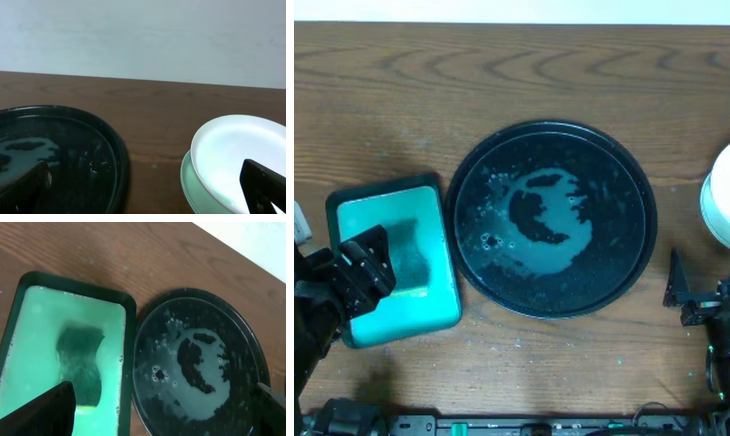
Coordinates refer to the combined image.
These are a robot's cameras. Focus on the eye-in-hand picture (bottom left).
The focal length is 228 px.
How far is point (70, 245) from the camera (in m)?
0.437
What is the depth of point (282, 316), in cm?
69.5
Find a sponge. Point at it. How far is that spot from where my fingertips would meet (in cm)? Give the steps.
Where the fingertips would meet: pixel (159, 394), depth ≈ 9.5 cm
Sponge: pixel (80, 363), depth ≈ 36.1 cm
Forward = object depth - fingertip depth = 36.1 - 9.5 = 26.6 cm
Right of the fingertips ≈ -12.9 cm
Down from the fingertips ≈ 4.4 cm
Straight-line distance = √(forward² + right² + down²) = √(26.6² + (-12.9)² + 4.4²) = 29.9 cm
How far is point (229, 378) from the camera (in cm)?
50.1
